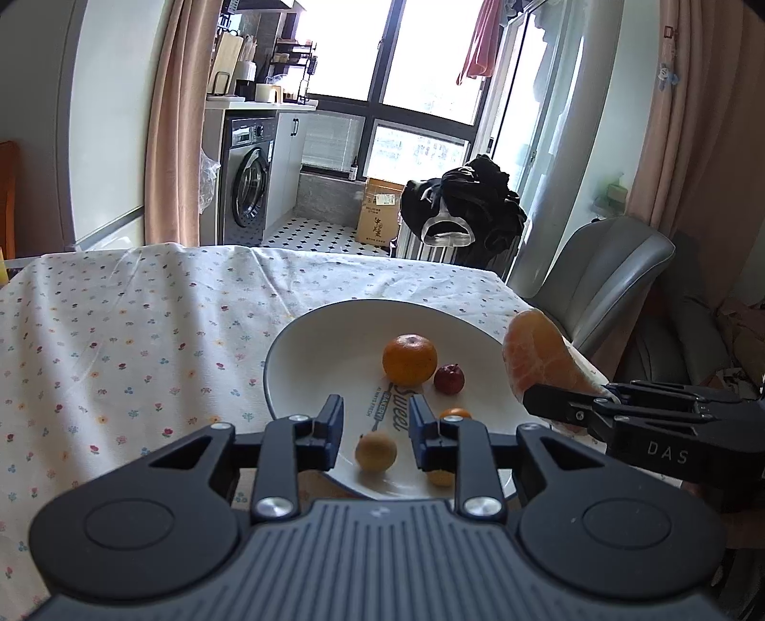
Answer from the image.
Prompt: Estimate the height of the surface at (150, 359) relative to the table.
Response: About 0 millimeters.

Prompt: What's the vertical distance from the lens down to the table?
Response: About 194 millimeters.

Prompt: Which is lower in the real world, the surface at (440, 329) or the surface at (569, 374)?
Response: The surface at (440, 329).

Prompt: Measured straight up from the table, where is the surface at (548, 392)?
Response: About 83 millimeters.

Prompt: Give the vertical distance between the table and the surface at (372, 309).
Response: About 35 millimeters.

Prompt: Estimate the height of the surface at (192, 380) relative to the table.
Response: About 0 millimeters.

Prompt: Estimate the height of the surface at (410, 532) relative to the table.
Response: About 139 millimeters.

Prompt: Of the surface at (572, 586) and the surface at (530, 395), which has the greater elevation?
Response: The surface at (572, 586).

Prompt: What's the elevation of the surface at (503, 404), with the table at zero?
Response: About 16 millimeters.

